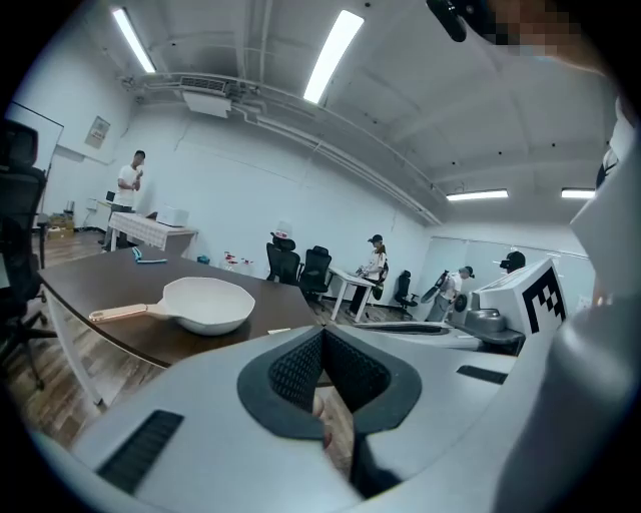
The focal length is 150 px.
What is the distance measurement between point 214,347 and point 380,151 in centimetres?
399.9

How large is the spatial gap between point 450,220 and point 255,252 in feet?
18.76

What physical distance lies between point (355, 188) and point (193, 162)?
367.1cm

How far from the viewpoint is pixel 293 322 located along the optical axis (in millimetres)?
647

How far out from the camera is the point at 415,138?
2756mm

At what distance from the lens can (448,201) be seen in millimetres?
4164

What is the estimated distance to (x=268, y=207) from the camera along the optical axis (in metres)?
2.87

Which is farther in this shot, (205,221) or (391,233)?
(391,233)

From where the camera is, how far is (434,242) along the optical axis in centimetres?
452.2

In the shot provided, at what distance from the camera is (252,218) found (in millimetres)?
2768

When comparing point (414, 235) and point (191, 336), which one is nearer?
point (191, 336)

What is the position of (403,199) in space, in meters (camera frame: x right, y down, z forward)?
(2.149, -1.433, 3.708)

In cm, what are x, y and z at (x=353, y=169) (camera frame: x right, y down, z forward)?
(65.4, -184.5, 309.2)

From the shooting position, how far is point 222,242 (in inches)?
101.22

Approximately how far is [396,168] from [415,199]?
3.171ft

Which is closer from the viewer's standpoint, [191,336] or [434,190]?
[191,336]

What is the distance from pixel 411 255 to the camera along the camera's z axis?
4.57m

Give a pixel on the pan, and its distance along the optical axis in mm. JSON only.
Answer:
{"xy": [208, 304], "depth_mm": 512}
